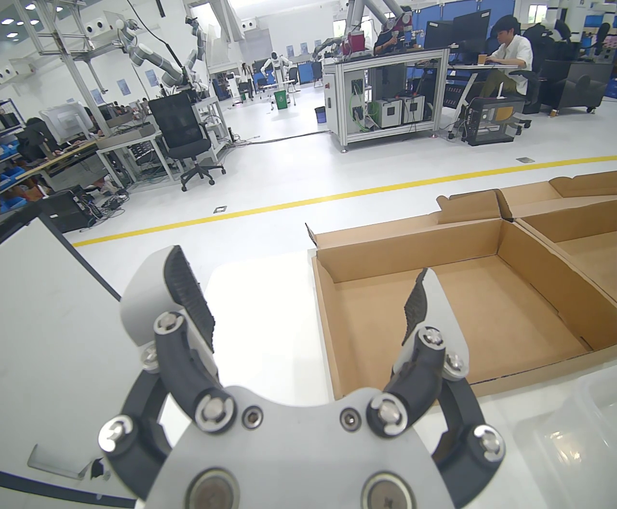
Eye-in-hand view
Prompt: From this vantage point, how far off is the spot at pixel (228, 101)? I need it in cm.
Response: 624.2

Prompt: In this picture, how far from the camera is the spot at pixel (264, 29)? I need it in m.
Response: 4.986

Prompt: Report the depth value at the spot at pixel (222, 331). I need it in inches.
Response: 14.6

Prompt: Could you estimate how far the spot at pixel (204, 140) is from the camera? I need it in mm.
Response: 2805

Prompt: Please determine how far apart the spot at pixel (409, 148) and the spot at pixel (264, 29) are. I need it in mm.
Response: 5100

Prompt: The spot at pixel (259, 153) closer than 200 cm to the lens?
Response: no

